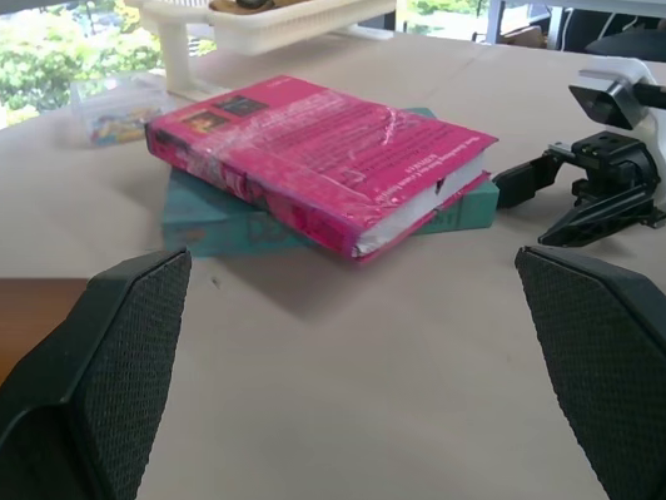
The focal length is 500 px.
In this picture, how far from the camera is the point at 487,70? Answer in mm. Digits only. 647
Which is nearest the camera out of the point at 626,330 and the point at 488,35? point at 626,330
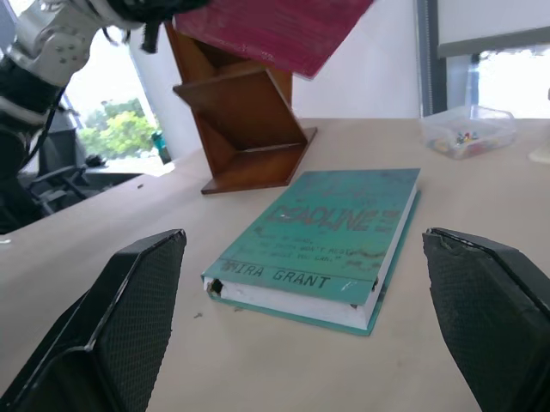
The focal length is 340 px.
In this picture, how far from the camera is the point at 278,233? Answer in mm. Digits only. 363
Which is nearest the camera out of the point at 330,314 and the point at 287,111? point at 330,314
